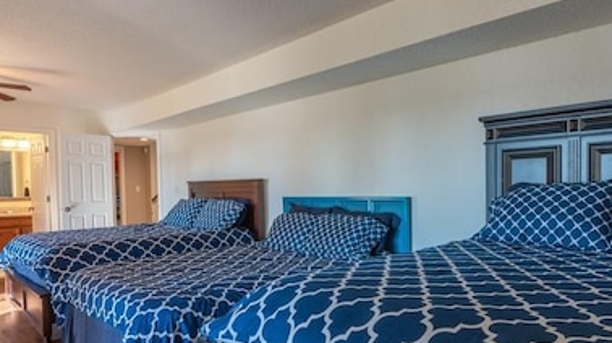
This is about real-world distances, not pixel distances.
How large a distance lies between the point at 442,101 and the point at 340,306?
2279 mm

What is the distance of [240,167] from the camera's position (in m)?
4.97

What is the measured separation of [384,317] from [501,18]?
70.4 inches

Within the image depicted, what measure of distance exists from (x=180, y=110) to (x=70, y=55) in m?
1.29

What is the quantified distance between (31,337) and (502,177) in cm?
361

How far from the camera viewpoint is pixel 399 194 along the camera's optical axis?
11.1 feet

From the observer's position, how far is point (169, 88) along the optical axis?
4977 mm

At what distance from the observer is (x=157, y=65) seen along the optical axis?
407 cm

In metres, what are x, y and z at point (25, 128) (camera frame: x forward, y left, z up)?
(5.85, 3.52, 0.52)

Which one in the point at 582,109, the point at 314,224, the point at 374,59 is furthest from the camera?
the point at 314,224

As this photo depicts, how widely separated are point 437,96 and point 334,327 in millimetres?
2380

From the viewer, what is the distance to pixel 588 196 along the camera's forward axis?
2116 millimetres

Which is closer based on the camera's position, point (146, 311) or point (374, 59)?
point (146, 311)

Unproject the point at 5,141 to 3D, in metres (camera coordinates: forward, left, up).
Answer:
(6.74, 4.34, 0.41)

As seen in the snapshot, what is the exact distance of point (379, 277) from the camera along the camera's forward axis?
146 centimetres

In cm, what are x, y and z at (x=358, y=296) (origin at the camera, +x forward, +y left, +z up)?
(123, -15, -35)

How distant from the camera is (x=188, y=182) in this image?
573 centimetres

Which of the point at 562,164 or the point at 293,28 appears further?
the point at 293,28

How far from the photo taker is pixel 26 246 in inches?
150

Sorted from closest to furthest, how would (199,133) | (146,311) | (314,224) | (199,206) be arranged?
(146,311) → (314,224) → (199,206) → (199,133)

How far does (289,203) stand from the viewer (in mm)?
4283

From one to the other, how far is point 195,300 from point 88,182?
4683mm
